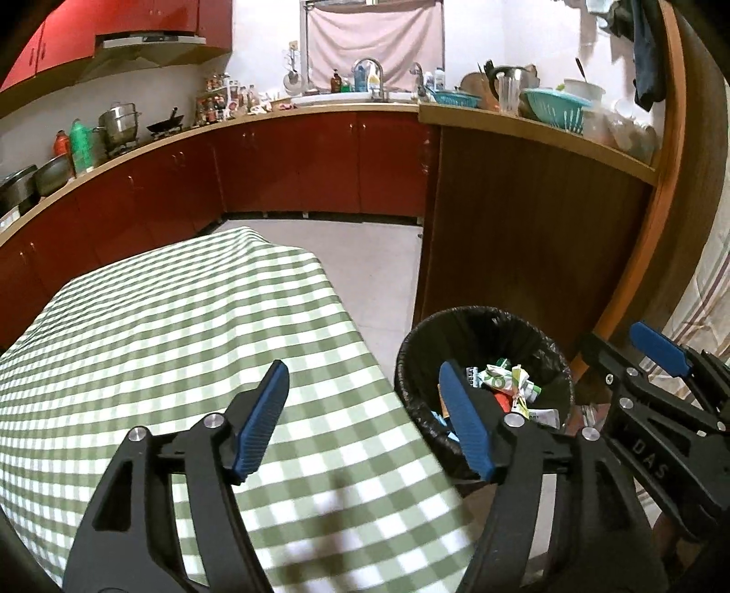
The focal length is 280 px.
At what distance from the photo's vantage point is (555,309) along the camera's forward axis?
0.628 m

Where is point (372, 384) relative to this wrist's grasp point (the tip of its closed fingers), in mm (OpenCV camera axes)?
(6, 34, 81)

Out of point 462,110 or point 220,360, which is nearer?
point 220,360

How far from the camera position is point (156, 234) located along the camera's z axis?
123.9cm

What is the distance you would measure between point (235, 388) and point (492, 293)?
0.613 m

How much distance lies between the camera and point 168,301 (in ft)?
0.972

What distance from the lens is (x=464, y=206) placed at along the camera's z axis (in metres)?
0.532

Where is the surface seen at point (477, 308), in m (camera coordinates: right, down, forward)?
(0.152, 0.017, 0.367)

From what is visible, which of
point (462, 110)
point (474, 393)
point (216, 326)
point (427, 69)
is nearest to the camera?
point (474, 393)

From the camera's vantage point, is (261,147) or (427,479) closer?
(427,479)

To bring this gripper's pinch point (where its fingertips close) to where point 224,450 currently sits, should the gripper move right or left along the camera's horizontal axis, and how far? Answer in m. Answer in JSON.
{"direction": "left", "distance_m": 0.039}

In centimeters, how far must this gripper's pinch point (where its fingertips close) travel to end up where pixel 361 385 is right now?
8.7

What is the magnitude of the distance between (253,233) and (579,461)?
49.9cm

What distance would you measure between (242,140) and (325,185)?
0.656m

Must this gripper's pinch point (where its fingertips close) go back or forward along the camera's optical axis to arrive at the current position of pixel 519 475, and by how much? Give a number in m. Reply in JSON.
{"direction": "back", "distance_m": 0.080}

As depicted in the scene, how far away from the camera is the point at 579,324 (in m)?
0.637

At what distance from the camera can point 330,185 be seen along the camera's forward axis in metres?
1.657

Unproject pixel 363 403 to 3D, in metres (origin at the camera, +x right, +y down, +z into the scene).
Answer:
(-0.002, 0.080, 0.198)

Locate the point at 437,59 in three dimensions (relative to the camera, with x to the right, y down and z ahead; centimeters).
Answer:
(52.0, -170.9, 146.2)

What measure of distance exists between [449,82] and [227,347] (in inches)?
84.83

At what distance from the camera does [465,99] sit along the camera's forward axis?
1.288 metres

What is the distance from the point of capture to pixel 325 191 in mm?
1691

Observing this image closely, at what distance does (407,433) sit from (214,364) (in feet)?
0.578

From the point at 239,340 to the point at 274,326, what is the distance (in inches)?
1.44

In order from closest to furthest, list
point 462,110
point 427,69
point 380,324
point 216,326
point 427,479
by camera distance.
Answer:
point 427,479
point 216,326
point 462,110
point 380,324
point 427,69

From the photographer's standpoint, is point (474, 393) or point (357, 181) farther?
point (357, 181)

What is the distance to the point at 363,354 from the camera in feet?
0.768
